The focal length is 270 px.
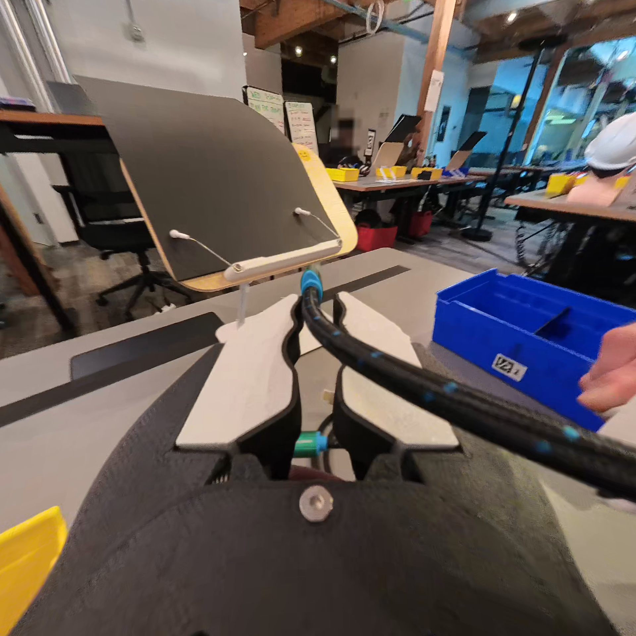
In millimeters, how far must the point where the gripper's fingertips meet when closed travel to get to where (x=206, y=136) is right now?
450

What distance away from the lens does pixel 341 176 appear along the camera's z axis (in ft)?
8.311

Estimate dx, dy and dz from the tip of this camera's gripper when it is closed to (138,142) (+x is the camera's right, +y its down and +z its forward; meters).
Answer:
(-0.251, -0.234, 0.229)

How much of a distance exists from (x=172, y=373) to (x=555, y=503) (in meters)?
0.524

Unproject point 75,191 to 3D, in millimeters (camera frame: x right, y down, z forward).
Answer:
(-1505, -787, 1657)

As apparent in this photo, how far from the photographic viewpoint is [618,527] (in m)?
0.265

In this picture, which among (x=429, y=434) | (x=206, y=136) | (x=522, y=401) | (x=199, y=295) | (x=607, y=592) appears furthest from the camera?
(x=199, y=295)

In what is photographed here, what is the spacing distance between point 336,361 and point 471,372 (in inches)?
8.90

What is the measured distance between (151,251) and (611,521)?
140.52 inches

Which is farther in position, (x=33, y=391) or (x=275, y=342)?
(x=33, y=391)

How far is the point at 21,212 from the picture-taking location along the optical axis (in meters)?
2.799

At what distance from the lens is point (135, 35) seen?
10.032 ft

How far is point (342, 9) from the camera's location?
14.209ft

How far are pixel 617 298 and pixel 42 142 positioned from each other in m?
3.689

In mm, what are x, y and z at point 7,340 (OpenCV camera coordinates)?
(-1856, 136, 1596)

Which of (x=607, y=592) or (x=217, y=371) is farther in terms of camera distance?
(x=607, y=592)

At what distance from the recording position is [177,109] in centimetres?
45.8

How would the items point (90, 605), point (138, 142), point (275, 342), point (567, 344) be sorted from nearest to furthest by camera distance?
point (90, 605) → point (275, 342) → point (138, 142) → point (567, 344)

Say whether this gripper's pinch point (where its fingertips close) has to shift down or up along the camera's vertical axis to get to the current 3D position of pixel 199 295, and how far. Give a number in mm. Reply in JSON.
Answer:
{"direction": "up", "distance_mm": 168}

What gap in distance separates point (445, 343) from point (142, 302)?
2145 millimetres

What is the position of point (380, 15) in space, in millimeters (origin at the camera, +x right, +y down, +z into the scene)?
(961, -4628, 4086)

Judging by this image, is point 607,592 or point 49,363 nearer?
point 607,592

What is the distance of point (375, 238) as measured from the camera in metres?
2.930

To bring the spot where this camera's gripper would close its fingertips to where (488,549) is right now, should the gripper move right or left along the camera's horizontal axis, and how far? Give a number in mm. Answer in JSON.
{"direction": "right", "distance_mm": 27}

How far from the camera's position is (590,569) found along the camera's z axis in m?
0.238

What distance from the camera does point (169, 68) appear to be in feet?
11.046

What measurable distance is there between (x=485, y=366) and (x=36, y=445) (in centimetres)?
64.4
